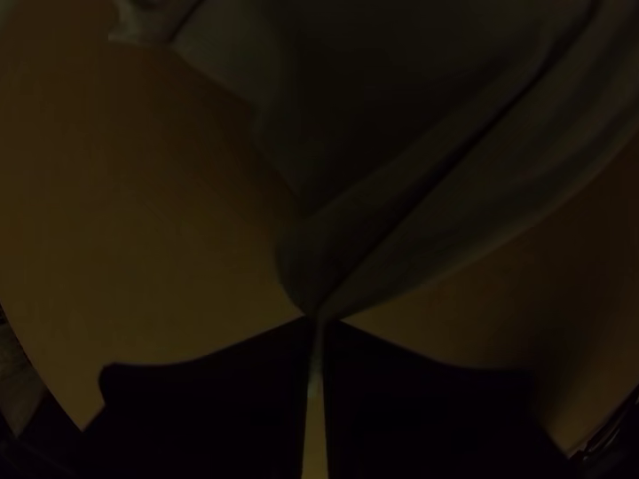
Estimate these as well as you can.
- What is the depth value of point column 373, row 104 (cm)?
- 13.1 cm
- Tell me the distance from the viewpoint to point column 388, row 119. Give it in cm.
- 13.2 cm
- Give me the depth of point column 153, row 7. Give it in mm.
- 120 mm
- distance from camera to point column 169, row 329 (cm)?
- 15.2 cm
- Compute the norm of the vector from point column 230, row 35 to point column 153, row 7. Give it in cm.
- 5.9 cm
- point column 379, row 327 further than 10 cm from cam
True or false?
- True
